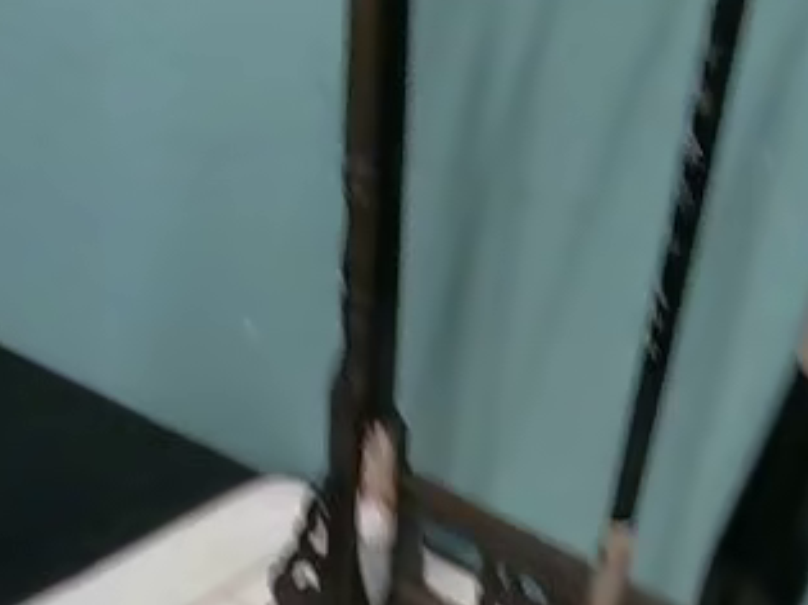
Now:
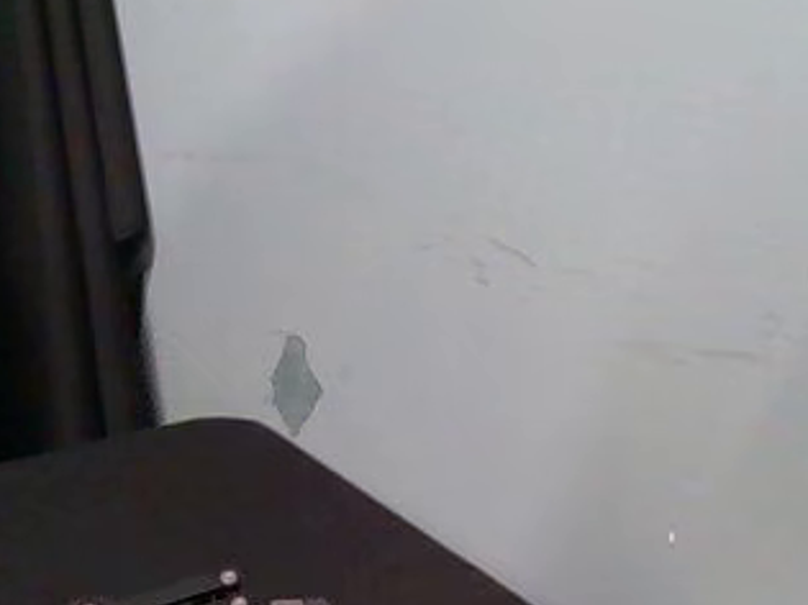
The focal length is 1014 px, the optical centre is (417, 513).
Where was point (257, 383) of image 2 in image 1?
out of view
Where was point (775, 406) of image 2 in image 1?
[307, 190]
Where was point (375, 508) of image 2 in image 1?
out of view
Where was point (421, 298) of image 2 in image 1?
out of view
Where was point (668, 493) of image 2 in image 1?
[238, 287]
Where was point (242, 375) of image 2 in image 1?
out of view
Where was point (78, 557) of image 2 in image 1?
out of view
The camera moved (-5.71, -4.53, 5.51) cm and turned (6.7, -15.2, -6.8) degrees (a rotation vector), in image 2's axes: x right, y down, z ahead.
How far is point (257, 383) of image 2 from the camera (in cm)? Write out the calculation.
Same point in image 1: out of view, so can't triangulate
Estimated depth ≈ 76.3 cm
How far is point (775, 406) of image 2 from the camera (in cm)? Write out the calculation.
Same point in image 1: (307, 190)
Lens distortion: small
Without the rotation = (307, 190) rotated by (-6.7, 15.2, 6.8) degrees = (608, 319)
Disparity in x = 608 − 775 = -167 px
Pixels from centre = 608 − 417 = 191 px
Depth = (focal length × move right − pixels from centre × move ahead) / disparity = (1014 × (-5.71) − 191 × 5.51) / (-167) = (-5789.94 − 1052.41) / (-167) = -6842.35 / (-167) = 41.0 cm
